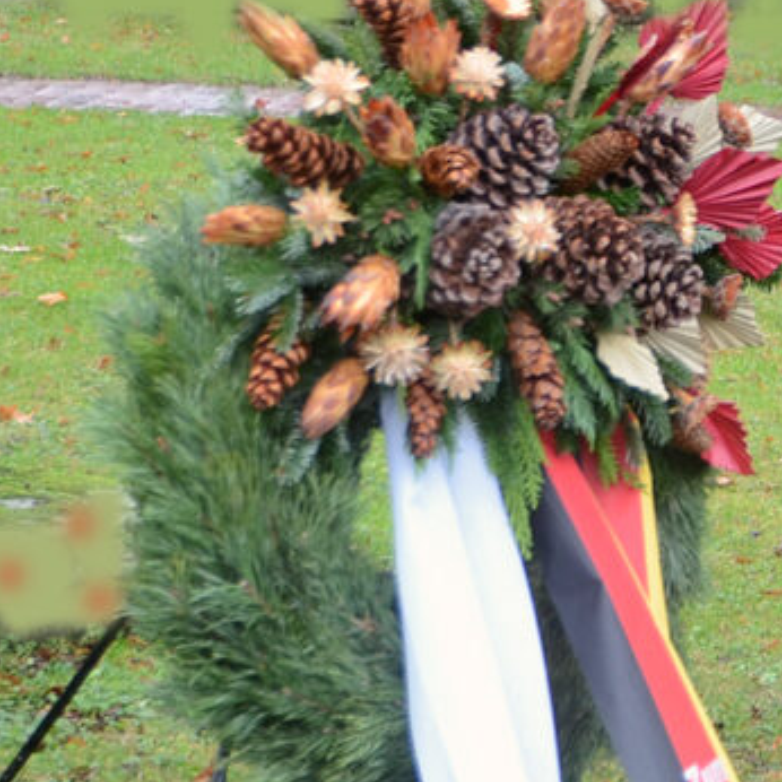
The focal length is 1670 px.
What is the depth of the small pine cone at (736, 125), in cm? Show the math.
Edge pixels: (727, 101), (741, 149)
Actual span ≈ 9.0 cm
Apparent span = √((741 - 727)² + (149 - 101)²) = 50 px
Depth = focal length · actual span / apparent span = 1670 · 9.0 / 50 = 300.6 cm
